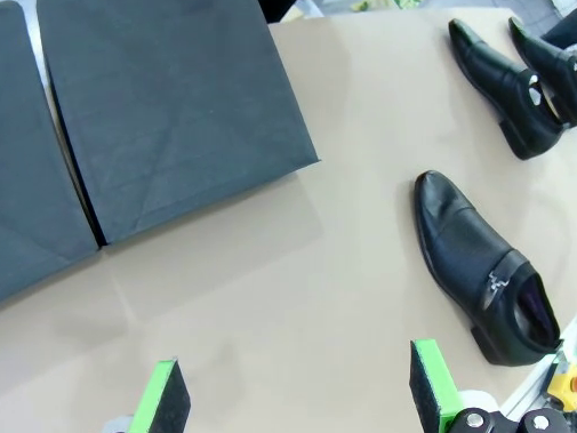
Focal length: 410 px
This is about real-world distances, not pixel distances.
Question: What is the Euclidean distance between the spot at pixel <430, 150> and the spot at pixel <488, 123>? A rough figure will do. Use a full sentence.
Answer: Going straight from the spot at pixel <430, 150> to the spot at pixel <488, 123> covers 16 cm.

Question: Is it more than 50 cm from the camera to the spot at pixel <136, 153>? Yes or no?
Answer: No.

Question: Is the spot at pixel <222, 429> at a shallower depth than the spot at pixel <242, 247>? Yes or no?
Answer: Yes.

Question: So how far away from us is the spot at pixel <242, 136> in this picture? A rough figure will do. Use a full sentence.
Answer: The z-distance from the camera to the spot at pixel <242, 136> is 37 cm.

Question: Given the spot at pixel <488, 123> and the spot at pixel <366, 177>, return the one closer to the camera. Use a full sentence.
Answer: Weighing the spot at pixel <488, 123> against the spot at pixel <366, 177> for camera distance, the nearer is the spot at pixel <366, 177>.

